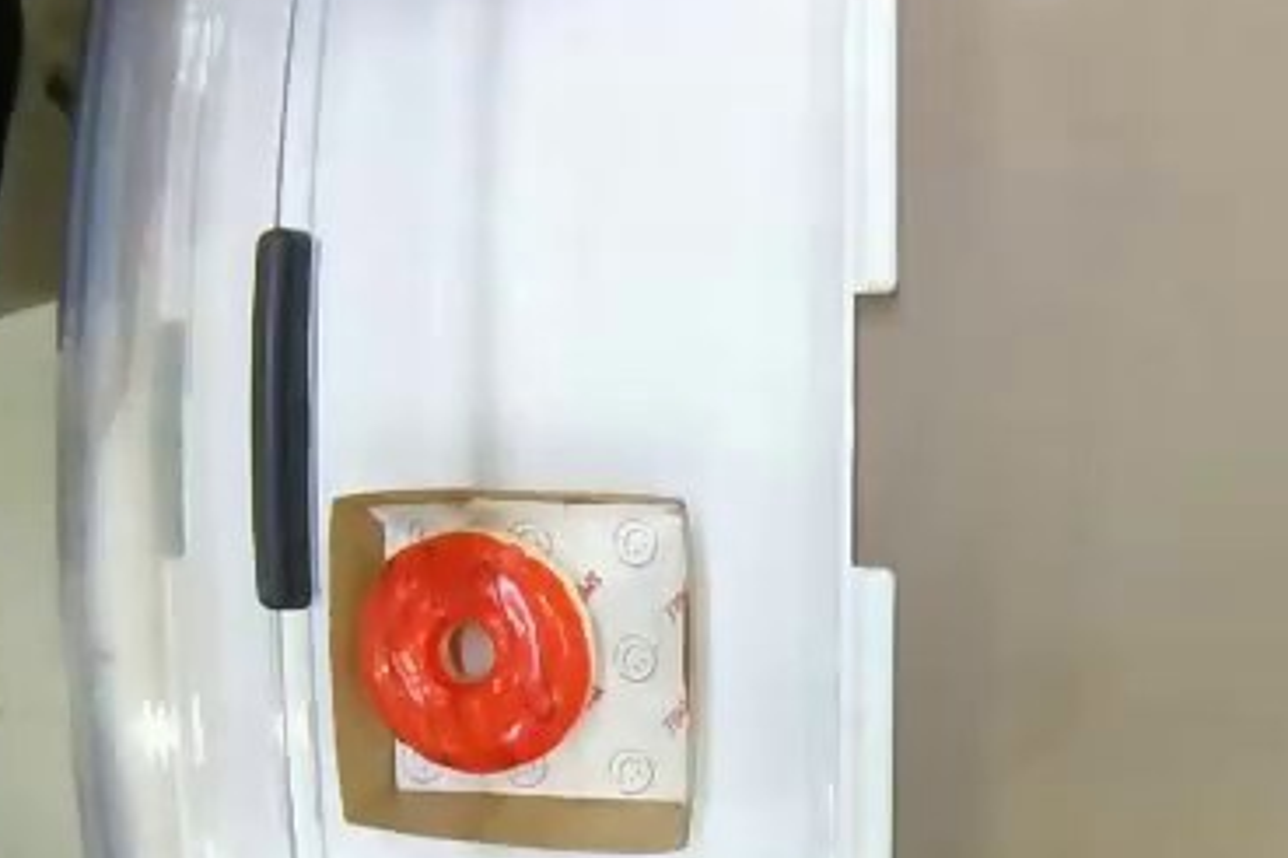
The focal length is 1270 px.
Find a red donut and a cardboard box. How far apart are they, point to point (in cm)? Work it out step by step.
Red donut: pixel (460, 579), depth ≈ 43.1 cm
Cardboard box: pixel (488, 814), depth ≈ 45.4 cm
Difference across the image ≈ 8.6 cm
Depth difference = 45.4 − 43.1 = 2.3 cm
Straight-line distance = √(difference across the image² + depth difference²) = √(8.6² + 2.3²) = 8.9 cm
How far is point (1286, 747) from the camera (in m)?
0.478
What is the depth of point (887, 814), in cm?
45.8
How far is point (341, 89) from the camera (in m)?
0.439
